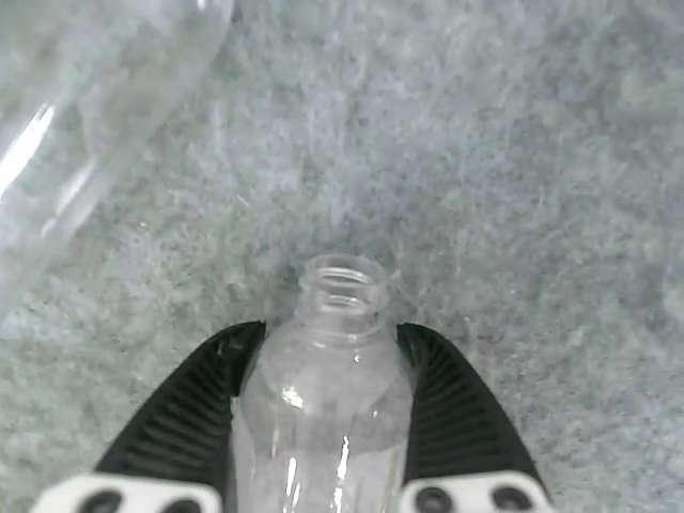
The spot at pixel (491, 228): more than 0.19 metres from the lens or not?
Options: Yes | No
No
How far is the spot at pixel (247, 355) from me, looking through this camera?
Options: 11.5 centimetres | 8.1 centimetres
11.5 centimetres
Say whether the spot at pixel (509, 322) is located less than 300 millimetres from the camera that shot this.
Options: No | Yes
Yes
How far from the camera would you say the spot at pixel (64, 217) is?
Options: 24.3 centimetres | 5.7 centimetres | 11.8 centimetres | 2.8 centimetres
11.8 centimetres
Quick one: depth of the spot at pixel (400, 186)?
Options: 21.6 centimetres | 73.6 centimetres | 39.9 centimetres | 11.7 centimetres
11.7 centimetres
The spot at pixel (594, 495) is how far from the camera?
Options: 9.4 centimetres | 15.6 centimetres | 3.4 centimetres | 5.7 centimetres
15.6 centimetres
